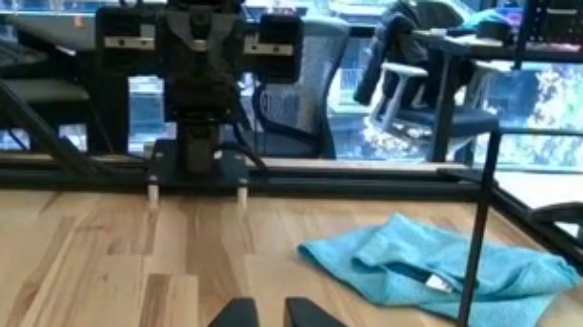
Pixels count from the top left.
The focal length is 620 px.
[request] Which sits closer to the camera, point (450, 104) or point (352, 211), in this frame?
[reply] Point (352, 211) is nearer the lens.
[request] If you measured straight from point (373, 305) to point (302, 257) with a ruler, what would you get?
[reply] Just about 10.4 cm.
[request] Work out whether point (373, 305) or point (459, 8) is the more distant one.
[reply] Point (459, 8), by depth.
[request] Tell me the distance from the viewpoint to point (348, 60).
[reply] Maybe 382.6 cm.
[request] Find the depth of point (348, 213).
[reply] About 74.2 cm from the camera.
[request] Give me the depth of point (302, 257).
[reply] 60.7 cm.
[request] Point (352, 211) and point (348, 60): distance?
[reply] About 315.7 cm.
